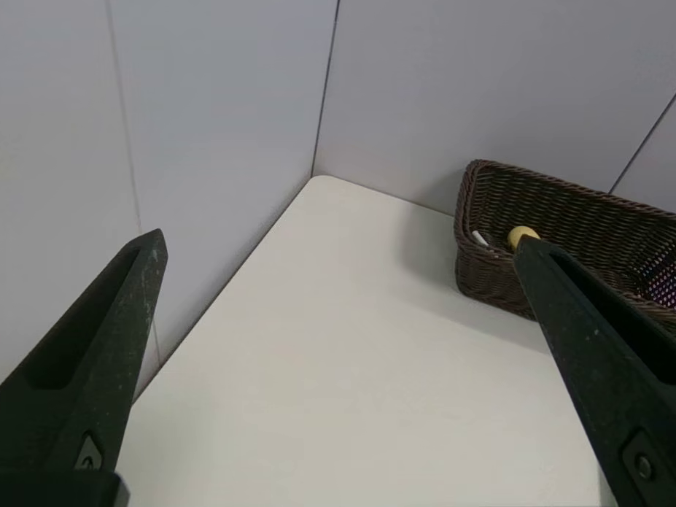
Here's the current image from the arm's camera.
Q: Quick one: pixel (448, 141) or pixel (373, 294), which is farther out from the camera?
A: Pixel (448, 141).
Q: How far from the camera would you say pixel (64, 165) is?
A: 253 mm.
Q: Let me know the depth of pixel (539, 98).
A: 591 mm.
